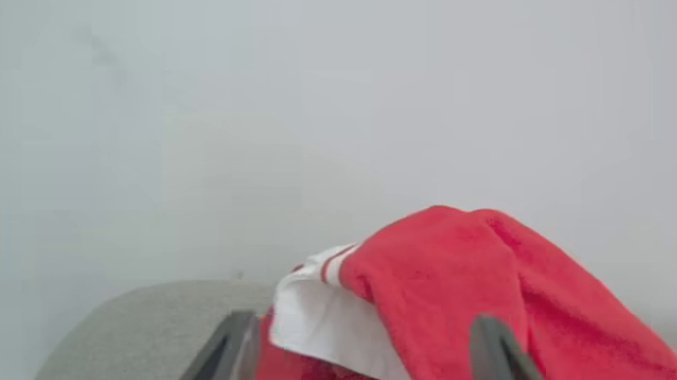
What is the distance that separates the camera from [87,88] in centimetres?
41.0

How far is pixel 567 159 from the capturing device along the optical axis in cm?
50.5

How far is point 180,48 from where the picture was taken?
1.346ft

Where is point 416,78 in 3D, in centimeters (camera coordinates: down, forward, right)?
(-8.8, 44.8, 6.2)

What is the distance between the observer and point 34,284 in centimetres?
47.3

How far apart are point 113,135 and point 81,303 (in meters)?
0.169

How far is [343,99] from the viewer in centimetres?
44.7

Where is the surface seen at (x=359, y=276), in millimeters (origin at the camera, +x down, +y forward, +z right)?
(26, 159, 6)

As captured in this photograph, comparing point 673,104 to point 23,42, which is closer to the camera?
point 23,42

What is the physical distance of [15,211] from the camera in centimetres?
44.1

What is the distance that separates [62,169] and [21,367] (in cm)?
22.7

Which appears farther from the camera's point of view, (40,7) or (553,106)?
(553,106)

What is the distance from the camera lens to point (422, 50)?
0.440 m

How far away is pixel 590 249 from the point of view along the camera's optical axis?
560 millimetres

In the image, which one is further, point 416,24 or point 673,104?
point 673,104

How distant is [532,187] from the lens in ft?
1.689

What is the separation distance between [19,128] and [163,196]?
111 mm

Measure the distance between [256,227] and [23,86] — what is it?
20.0cm

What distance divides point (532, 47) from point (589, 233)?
21.5 cm

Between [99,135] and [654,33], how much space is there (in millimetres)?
461

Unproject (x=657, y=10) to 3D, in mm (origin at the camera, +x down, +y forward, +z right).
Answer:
(-149, 454, 263)
